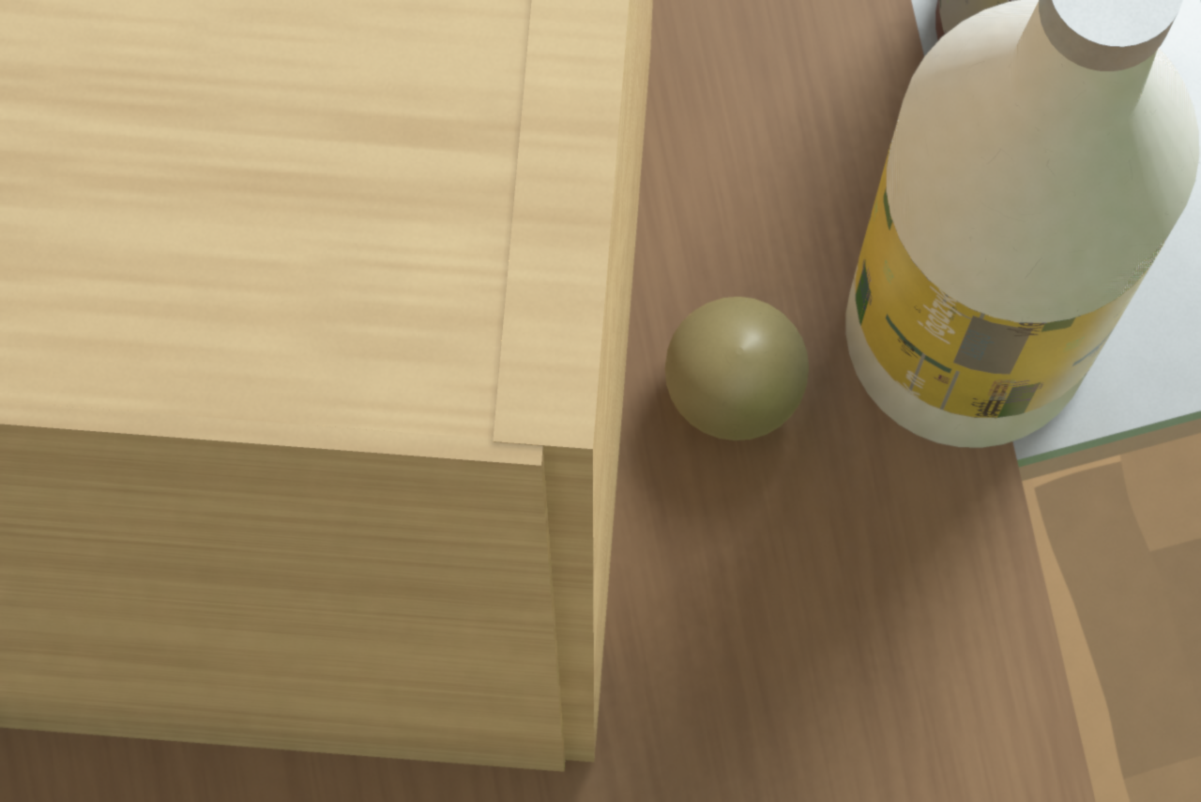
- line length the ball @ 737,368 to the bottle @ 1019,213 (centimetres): 17.8
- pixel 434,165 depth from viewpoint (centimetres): 60.1
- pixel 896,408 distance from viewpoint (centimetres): 101.7
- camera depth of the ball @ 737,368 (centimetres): 99.1
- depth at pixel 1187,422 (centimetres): 103.4
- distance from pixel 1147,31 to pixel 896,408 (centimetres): 28.9
